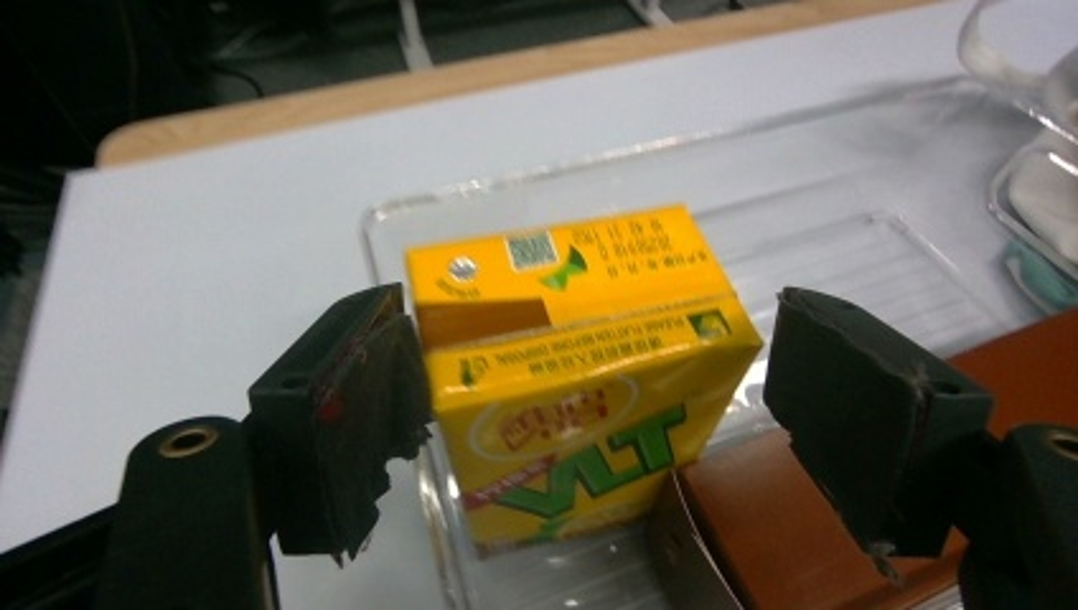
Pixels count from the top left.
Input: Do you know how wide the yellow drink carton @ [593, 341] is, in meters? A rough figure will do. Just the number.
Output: 0.06
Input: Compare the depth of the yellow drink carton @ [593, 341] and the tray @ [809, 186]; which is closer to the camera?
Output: yellow drink carton
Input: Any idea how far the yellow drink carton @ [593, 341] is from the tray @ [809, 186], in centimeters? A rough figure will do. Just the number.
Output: 25
